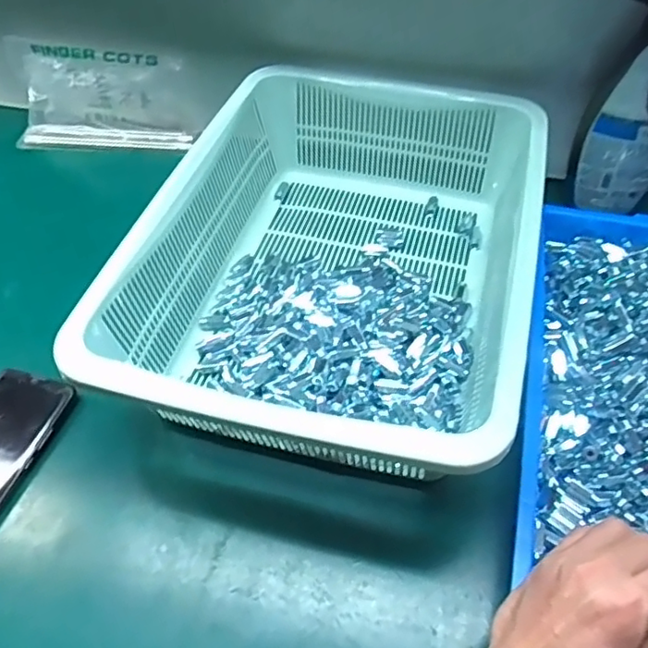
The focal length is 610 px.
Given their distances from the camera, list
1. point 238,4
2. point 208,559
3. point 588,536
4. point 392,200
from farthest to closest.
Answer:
point 238,4, point 392,200, point 208,559, point 588,536

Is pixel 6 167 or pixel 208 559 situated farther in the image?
pixel 6 167

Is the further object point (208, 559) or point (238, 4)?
point (238, 4)

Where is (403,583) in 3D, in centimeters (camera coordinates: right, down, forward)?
(5.7, 18.6, 43.8)

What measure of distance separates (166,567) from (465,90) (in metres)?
0.594

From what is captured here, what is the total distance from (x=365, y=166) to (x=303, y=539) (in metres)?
0.431

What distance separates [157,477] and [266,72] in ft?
1.395

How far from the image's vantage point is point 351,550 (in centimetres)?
45.0

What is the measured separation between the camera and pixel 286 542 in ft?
1.505

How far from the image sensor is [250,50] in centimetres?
81.2

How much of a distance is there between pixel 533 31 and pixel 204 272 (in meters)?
0.415

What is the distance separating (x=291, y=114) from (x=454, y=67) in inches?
8.00

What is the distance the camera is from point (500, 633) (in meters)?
0.348

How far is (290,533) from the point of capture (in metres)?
0.461

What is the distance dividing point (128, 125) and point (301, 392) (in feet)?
1.542

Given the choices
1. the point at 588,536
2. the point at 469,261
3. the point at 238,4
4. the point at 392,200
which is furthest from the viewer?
the point at 238,4

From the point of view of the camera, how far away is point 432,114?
65.3cm

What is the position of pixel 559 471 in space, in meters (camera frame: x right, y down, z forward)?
(0.183, 0.115, 0.465)

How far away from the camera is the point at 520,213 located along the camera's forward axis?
512 mm

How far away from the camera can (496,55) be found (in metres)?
0.658

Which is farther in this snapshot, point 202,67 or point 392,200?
point 202,67

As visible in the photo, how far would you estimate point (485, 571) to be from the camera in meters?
0.431

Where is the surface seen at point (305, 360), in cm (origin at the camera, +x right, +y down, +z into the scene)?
(-1.5, 3.0, 50.7)
